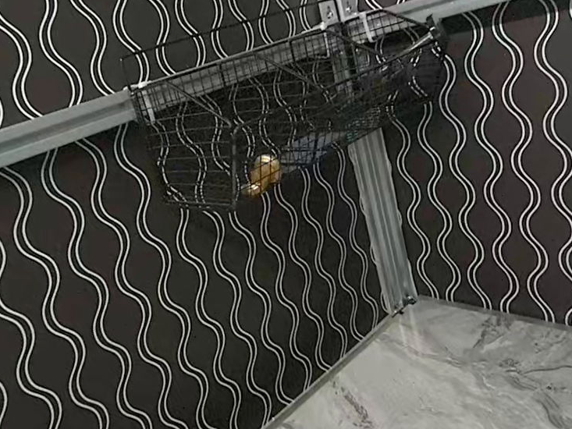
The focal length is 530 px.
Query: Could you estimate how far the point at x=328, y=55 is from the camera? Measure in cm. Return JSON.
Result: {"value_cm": 73.5}
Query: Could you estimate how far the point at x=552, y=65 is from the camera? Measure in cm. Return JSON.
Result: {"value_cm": 62.2}
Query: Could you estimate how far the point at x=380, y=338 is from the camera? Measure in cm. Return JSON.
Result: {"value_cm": 75.4}
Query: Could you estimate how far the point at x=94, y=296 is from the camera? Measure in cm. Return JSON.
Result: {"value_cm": 53.6}
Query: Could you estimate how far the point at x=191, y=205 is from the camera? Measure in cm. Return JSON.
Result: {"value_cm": 60.2}
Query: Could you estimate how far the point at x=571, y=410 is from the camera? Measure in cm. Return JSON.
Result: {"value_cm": 56.0}
